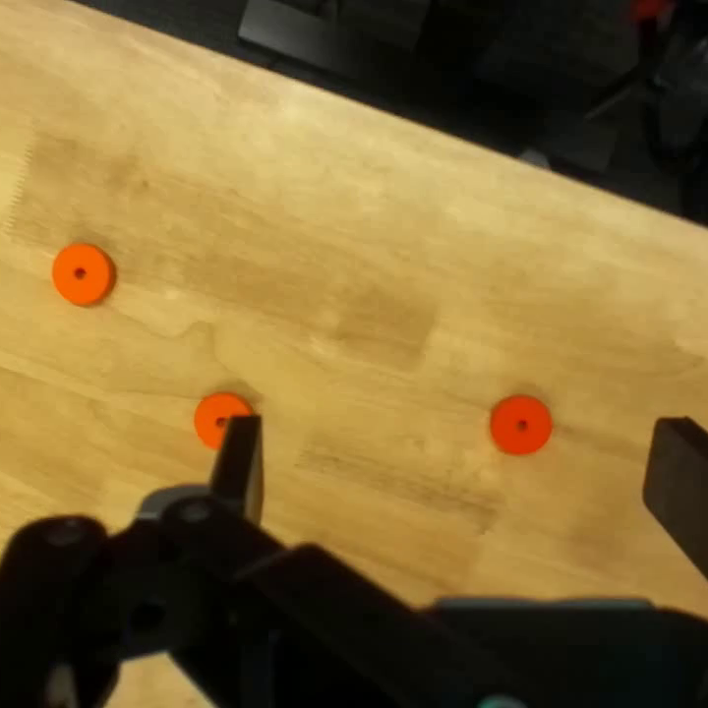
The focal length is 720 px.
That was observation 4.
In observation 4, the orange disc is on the left.
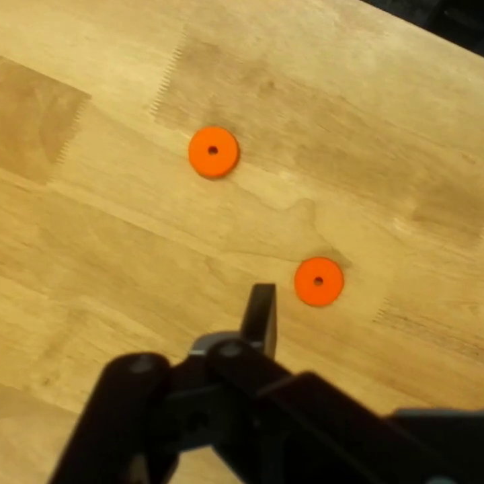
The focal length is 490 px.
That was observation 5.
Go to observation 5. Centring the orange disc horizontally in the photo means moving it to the left.
